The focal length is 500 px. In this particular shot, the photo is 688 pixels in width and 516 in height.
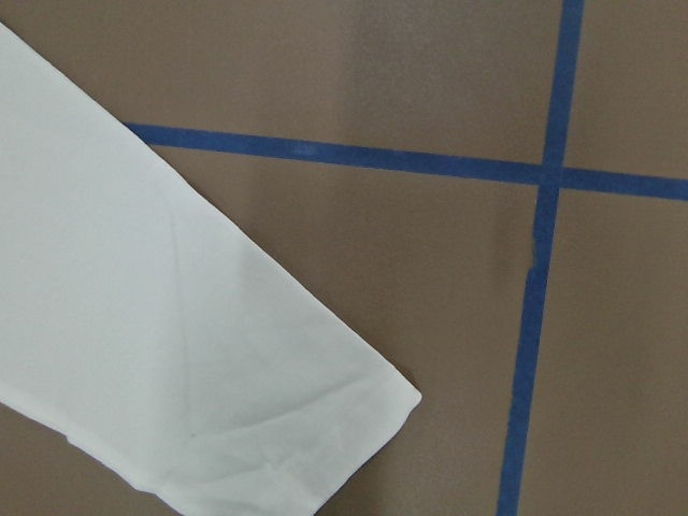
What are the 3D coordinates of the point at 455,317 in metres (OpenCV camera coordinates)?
(0.054, 0.030, 0.246)

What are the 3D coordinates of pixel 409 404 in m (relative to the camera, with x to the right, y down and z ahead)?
(0.031, 0.073, 0.244)

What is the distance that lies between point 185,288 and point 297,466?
106 mm

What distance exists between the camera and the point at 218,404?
0.834 feet

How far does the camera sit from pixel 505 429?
0.245 meters

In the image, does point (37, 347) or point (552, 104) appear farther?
point (37, 347)

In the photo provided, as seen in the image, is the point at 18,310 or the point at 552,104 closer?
the point at 552,104

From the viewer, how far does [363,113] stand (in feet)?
0.807

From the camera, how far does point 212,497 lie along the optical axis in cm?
25.5

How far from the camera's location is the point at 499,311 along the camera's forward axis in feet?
0.798

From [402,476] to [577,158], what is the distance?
17.9 centimetres

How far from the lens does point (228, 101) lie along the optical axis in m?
0.252

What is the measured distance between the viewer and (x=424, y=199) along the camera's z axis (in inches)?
9.63

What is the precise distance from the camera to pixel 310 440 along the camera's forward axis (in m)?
0.249

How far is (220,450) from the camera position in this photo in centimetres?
25.4

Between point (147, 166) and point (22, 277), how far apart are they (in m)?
0.091

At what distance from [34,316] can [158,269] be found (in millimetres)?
73

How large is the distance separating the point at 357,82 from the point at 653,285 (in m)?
0.173

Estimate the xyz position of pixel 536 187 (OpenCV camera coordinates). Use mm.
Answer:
(92, -33, 240)

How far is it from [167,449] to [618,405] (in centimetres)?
22.7

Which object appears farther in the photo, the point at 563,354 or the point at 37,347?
the point at 37,347
